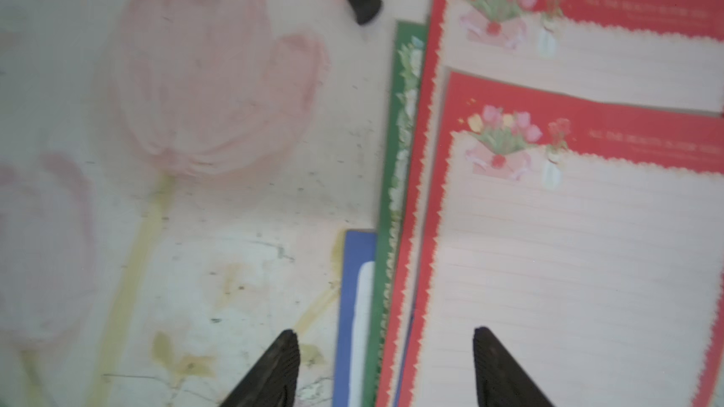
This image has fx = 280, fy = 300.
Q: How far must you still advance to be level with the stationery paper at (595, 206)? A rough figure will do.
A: ~7 cm
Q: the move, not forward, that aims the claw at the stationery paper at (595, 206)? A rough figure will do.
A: right: 12 cm and up: 1 cm
